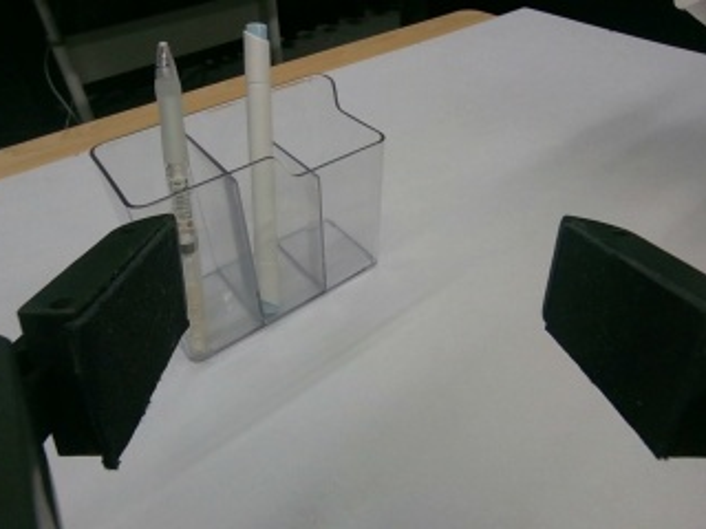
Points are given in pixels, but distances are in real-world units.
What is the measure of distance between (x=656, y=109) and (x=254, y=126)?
1.280ft

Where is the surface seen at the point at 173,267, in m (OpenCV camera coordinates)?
(-0.037, 0.001, 0.096)

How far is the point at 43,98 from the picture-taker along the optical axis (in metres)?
1.580

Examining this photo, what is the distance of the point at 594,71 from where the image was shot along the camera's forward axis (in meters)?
0.506

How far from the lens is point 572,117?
434 mm

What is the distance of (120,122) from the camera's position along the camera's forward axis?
1.593ft

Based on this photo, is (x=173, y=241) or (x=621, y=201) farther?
(x=621, y=201)

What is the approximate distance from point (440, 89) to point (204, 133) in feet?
1.039

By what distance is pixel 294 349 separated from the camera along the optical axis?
0.252m

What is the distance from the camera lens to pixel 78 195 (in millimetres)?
359

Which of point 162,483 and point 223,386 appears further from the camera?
point 223,386

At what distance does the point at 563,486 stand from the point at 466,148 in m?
0.274

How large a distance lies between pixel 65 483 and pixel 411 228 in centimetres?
23.8

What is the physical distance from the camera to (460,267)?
0.297 metres

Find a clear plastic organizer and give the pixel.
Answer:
(243,236)

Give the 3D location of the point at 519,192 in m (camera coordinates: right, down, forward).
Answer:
(0.120, -0.052, 0.353)

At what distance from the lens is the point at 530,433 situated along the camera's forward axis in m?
0.218

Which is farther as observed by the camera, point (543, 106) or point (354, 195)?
point (543, 106)
